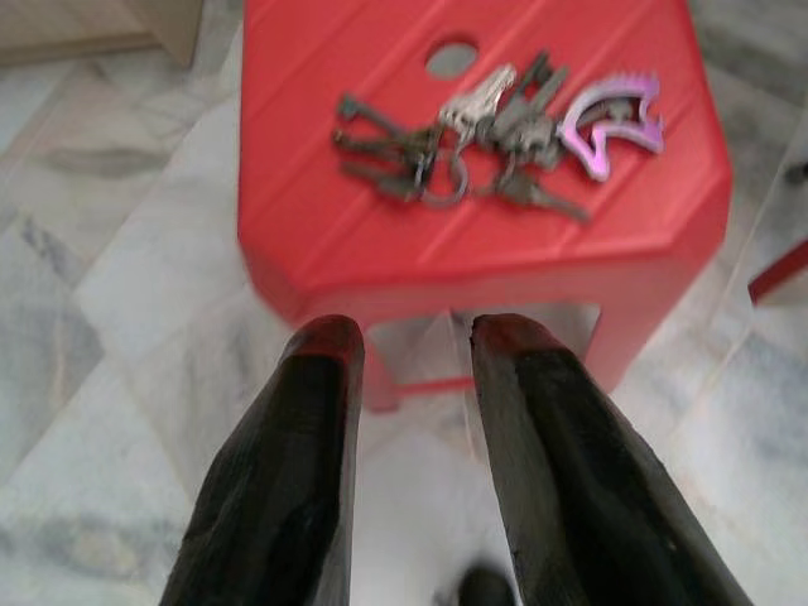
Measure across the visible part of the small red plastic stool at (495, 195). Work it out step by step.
Actual span ≈ 27.8 cm
Edges: (237, 195), (729, 195)
Apparent span = 729 − 237 = 492 px
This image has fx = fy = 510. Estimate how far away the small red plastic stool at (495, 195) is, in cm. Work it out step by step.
Distance from the camera = focal length × actual span / apparent span = 510 × 27.8 / 492 = 28.8 cm
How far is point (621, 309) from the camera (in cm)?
33.9
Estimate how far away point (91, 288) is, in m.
0.834
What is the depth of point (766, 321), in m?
0.666
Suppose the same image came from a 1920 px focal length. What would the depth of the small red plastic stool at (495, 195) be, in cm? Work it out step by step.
Distance from the camera = focal length × actual span / apparent span = 1920 × 27.8 / 492 = 108.5 cm
